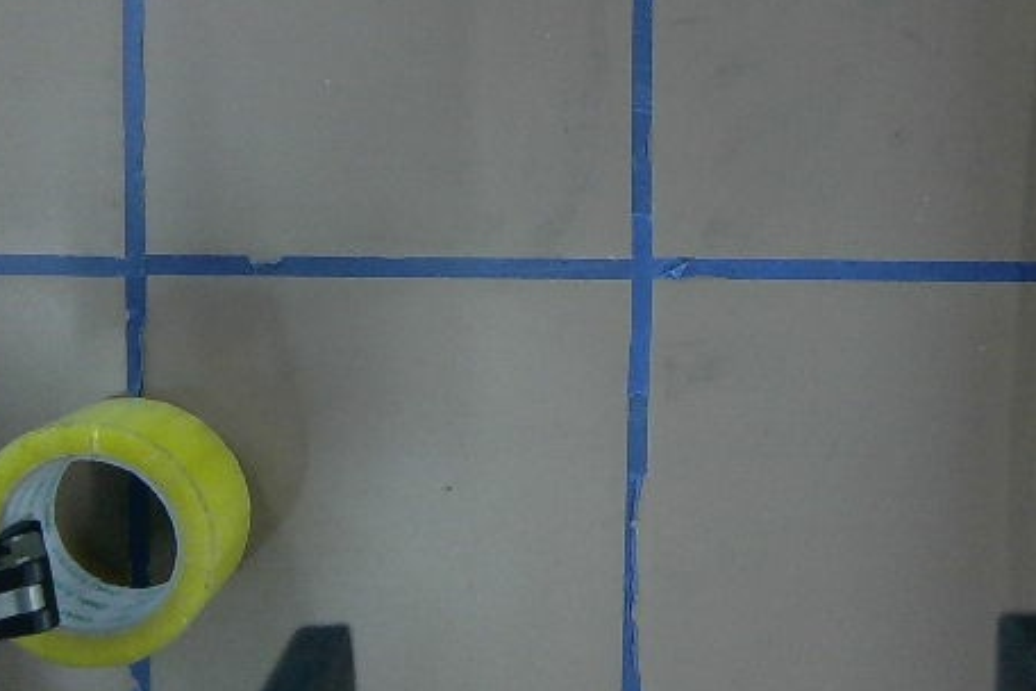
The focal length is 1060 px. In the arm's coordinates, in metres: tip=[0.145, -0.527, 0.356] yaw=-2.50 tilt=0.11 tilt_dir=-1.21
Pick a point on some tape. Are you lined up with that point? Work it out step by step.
Tape: at (114, 626)
Spot straight below the gripper: (601, 383)
Offset right in the image ≈ -0.223 m
Offset up in the image ≈ -0.099 m
Image right, in the arm's axes = (cos(yaw), sin(yaw)) = (cos(-2.50), sin(-2.50)) = (-0.801, -0.598)
Image up, in the arm's axes = (-sin(yaw), cos(yaw)) = (0.598, -0.801)
Move = offset right · image right + offset up · image up = -0.223 · (-0.801, -0.598) + (-0.099) · (0.598, -0.801) = (0.119, 0.213) m
Target = tip + move = (0.145, -0.527) + (0.119, 0.213) = (0.264, -0.314) m
Length of the move = √(0.119² + 0.213²) = 0.244 m
Lined up (within 0.02 m)? 0.244 ≥ 0.02, so no
